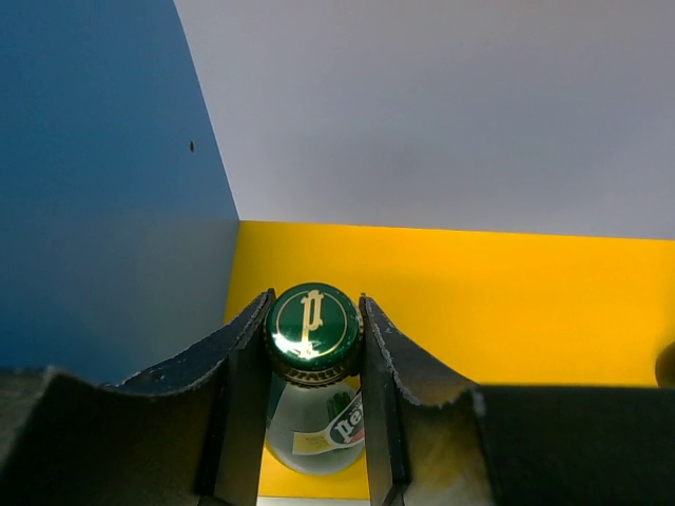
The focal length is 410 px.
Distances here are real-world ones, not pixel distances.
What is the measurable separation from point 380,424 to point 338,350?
1.33 inches

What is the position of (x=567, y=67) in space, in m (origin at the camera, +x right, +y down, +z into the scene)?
(0.205, -0.166, 0.360)

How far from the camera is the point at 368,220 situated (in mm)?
582

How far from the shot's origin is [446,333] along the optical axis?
0.972 ft

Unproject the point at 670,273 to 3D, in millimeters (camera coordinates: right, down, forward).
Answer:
(264, 14, 322)

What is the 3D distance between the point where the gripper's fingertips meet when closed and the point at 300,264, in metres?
0.173

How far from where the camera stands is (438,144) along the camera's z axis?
0.449 m

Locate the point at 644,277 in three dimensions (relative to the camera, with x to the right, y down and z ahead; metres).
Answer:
(0.242, 0.017, 0.320)

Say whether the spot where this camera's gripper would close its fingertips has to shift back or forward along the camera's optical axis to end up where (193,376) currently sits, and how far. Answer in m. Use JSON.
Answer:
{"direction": "back", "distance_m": 0.073}

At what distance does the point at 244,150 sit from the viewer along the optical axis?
465 mm

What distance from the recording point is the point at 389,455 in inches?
2.64

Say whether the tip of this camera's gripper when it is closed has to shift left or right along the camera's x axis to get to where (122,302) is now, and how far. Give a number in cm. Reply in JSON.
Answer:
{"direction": "left", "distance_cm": 7.0}

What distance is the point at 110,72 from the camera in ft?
0.434

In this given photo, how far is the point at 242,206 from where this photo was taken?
55.9 centimetres

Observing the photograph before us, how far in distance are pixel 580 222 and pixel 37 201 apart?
62.8 cm

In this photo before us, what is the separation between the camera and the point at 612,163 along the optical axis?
0.466 m

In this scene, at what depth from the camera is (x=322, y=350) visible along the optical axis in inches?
4.42

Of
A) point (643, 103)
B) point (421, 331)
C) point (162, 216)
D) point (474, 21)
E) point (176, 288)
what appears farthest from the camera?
point (643, 103)

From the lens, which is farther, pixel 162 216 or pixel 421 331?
pixel 421 331

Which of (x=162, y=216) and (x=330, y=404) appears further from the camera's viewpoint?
(x=162, y=216)

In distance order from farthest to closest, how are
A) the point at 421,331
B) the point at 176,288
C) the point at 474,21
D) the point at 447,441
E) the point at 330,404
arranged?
the point at 474,21
the point at 421,331
the point at 176,288
the point at 330,404
the point at 447,441

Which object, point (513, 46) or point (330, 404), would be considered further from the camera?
point (513, 46)

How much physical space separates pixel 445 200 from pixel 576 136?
16.3 cm

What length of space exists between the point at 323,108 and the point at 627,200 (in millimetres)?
410

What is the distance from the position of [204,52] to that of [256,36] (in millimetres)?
51

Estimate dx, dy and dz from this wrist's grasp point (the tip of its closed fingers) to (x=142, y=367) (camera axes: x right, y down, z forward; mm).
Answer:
(-73, 28, 18)

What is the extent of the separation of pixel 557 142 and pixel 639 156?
101 mm
